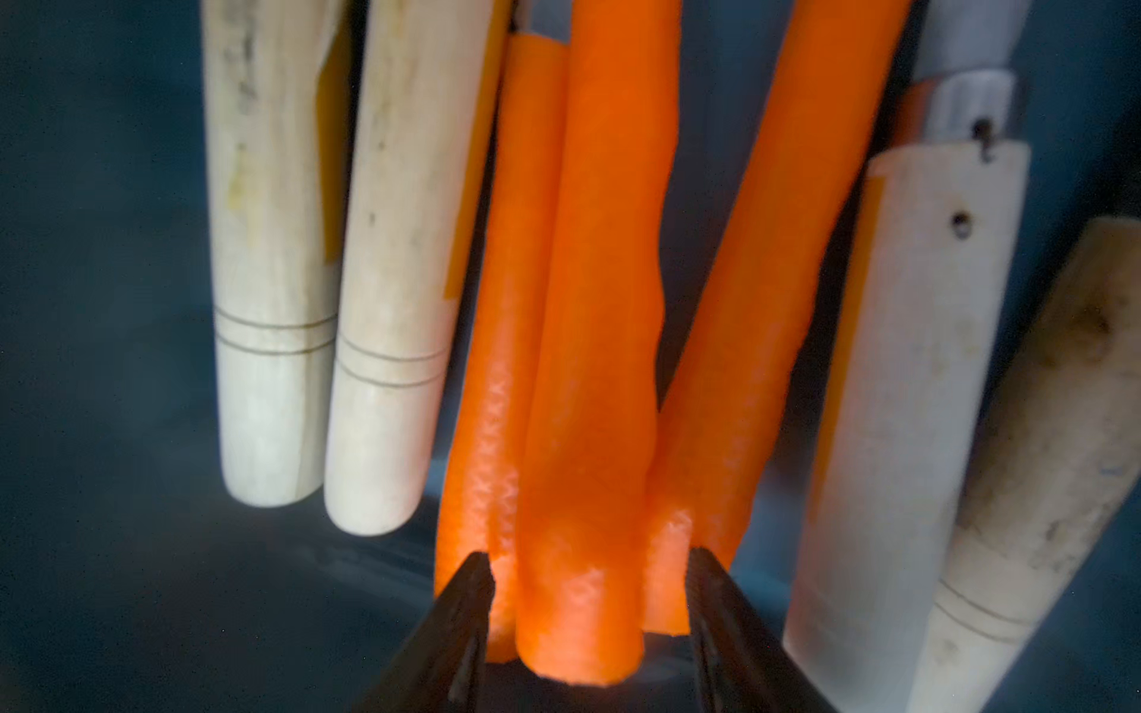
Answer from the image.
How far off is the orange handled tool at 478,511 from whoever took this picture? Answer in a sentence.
The depth at the orange handled tool at 478,511 is 8.5 cm.
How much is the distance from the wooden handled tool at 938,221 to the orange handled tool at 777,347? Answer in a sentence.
distance from the wooden handled tool at 938,221 to the orange handled tool at 777,347 is roughly 3.0 cm
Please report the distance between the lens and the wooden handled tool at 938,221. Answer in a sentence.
Along the camera's viewing axis, the wooden handled tool at 938,221 is 6.5 cm out.
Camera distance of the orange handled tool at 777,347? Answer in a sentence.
The picture puts the orange handled tool at 777,347 at a depth of 7.6 cm.
